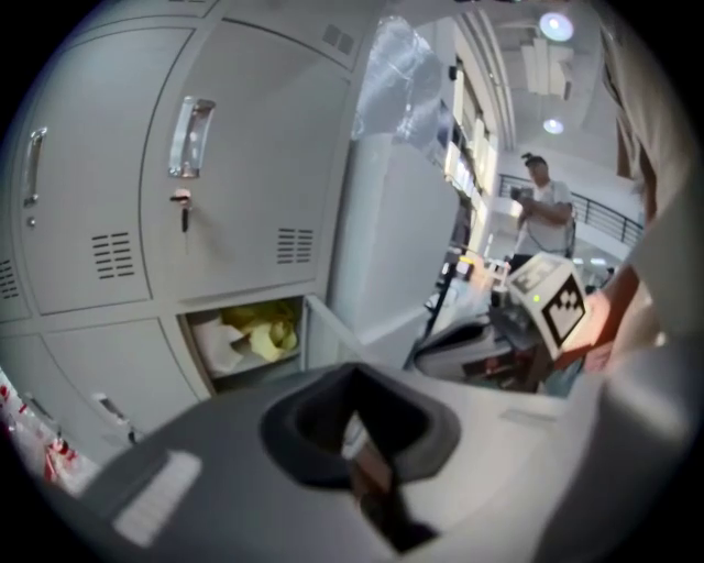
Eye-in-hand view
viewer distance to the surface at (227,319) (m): 0.38
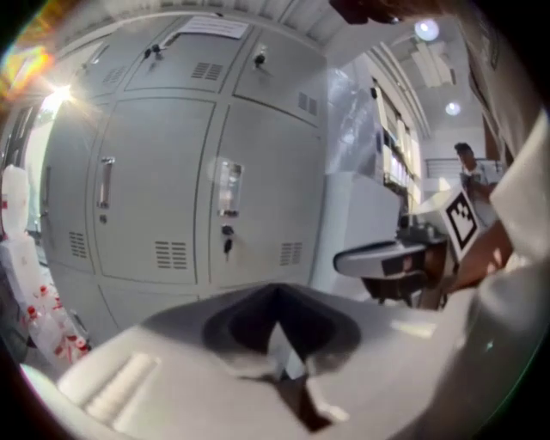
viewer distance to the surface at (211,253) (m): 0.26
